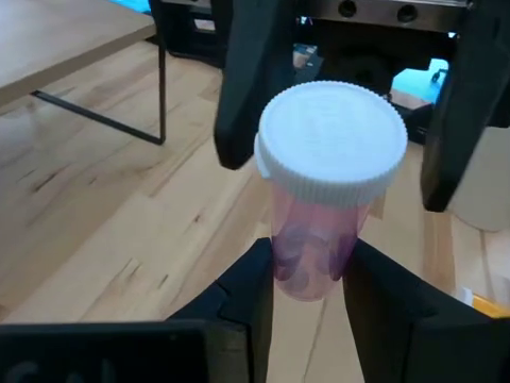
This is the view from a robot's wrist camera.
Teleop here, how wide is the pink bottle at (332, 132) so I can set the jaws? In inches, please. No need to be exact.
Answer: 1 in.
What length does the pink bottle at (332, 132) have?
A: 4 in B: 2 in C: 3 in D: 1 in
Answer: B
